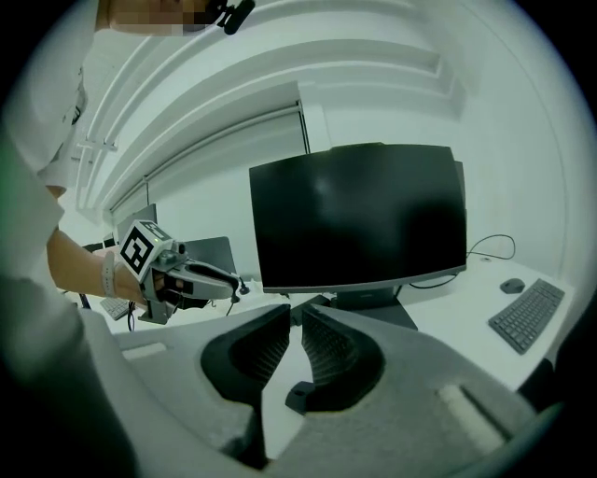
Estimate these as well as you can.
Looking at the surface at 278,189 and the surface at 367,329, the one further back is the surface at 278,189.
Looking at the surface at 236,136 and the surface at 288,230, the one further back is the surface at 236,136.
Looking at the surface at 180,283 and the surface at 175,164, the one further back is the surface at 175,164.
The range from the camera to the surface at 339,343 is 2.5 in.
